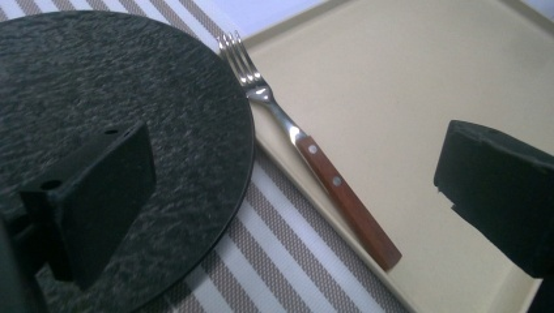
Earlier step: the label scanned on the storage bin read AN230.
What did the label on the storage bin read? AN230
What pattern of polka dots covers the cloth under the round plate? It has stripes, not polka dots
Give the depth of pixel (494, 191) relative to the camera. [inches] 2.8
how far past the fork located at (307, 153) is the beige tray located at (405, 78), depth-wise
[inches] 2.6
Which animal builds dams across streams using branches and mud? The beaver
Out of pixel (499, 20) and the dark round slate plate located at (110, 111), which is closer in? dark round slate plate located at (110, 111)
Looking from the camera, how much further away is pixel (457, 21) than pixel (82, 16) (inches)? 4.7
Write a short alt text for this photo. Tabletop with fork, tray and dark round plate
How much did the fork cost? Can't tell from the photo
